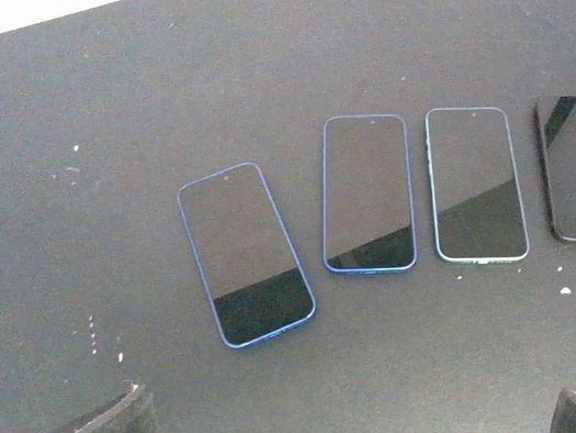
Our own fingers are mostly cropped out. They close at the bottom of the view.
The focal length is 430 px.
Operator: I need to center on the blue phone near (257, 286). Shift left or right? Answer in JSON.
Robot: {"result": "left"}
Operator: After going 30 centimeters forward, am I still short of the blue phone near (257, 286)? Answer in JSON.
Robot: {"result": false}
